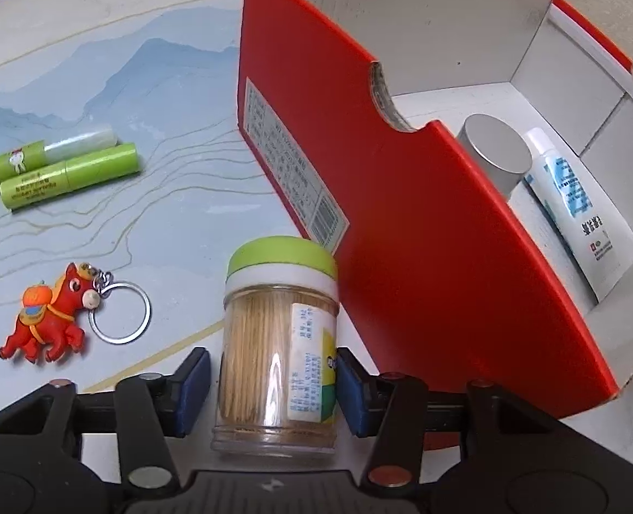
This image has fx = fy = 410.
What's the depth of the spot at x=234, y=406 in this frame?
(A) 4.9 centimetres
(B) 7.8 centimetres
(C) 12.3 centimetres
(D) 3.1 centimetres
C

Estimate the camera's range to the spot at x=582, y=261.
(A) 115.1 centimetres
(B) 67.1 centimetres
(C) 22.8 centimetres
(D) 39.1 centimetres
C

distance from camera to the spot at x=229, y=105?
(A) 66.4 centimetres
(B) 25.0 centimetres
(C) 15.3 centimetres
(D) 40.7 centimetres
B

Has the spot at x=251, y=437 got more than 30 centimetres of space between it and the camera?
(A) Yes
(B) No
B

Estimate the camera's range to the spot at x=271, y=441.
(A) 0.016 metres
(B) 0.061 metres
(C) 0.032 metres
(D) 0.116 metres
D

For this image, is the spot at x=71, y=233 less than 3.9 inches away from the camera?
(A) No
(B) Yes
A

